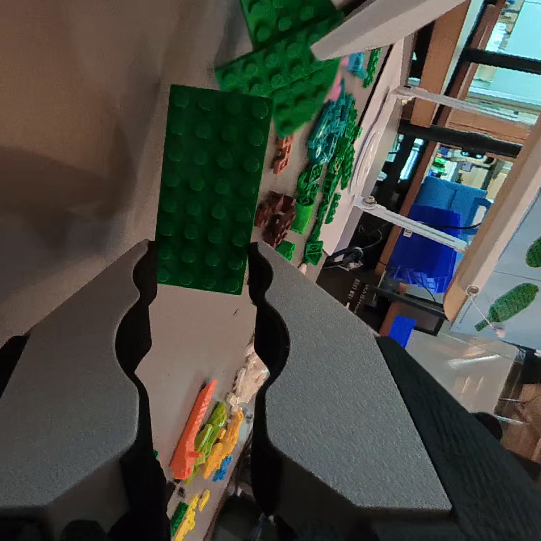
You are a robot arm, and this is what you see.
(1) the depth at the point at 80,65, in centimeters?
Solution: 10.7cm
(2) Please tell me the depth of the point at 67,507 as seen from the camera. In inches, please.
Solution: 2.3in
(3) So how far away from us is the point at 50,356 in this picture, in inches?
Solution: 3.3in
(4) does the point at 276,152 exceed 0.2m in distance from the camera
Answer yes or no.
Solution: yes
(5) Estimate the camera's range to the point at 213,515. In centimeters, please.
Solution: 55.6cm
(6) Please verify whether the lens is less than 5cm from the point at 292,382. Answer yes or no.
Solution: no
